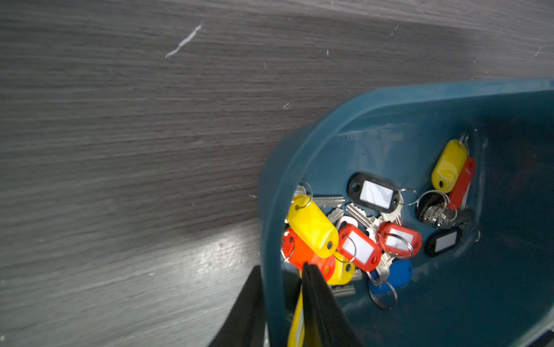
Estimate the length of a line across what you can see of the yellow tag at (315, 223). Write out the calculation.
Physical size ≈ 1.9 cm
Opposite edges: (300, 237), (325, 215)
Apparent size = √((325 - 300)² + (237 - 215)²) = 33 px
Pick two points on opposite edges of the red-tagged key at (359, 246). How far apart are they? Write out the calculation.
Physical size ≈ 1.9 cm
Opposite edges: (350, 259), (367, 236)
Apparent size = √((367 - 350)² + (259 - 236)²) = 29 px
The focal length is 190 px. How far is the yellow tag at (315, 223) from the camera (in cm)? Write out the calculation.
Depth = focal length × physical size / apparent size = 190 × 1.9 / 33 = 10.9 cm
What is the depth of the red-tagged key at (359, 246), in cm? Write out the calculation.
Depth = focal length × physical size / apparent size = 190 × 1.9 / 29 = 12.4 cm
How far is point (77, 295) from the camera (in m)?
0.097
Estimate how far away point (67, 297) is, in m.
0.095
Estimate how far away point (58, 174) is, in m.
0.087
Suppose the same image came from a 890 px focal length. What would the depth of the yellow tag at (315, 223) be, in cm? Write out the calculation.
Depth = focal length × physical size / apparent size = 890 × 1.9 / 33 = 51.2 cm
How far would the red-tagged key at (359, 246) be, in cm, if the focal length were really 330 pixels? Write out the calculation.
Depth = focal length × physical size / apparent size = 330 × 1.9 / 29 = 21.6 cm
